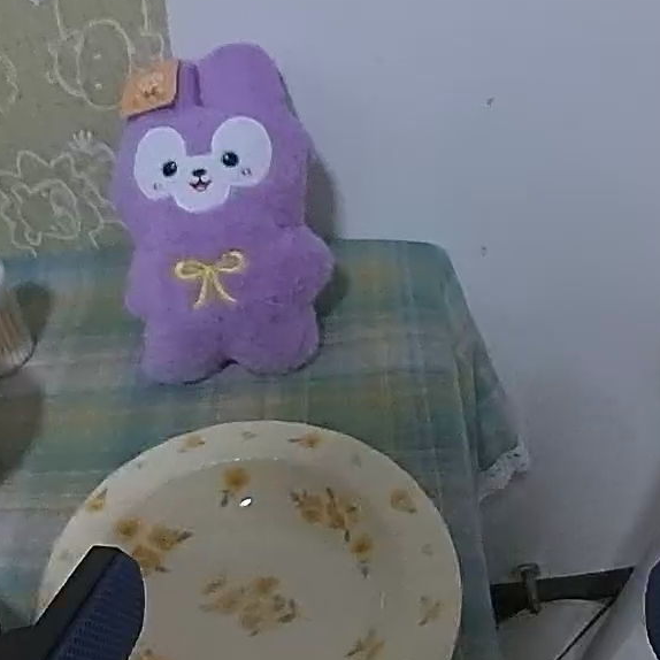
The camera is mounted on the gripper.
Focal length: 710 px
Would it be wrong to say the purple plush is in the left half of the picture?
no
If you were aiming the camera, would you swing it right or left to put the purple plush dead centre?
left
